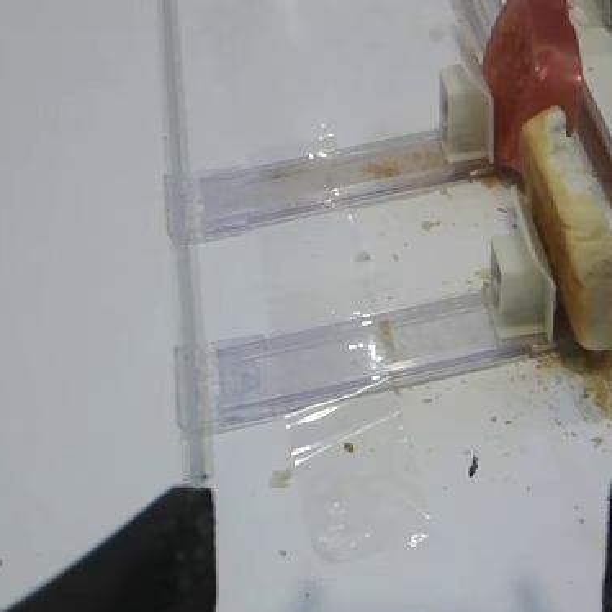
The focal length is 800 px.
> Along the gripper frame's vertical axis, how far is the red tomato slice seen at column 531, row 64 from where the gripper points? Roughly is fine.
6 cm up
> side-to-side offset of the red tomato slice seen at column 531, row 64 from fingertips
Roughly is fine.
5 cm right
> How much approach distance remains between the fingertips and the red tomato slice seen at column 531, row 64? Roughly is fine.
25 cm
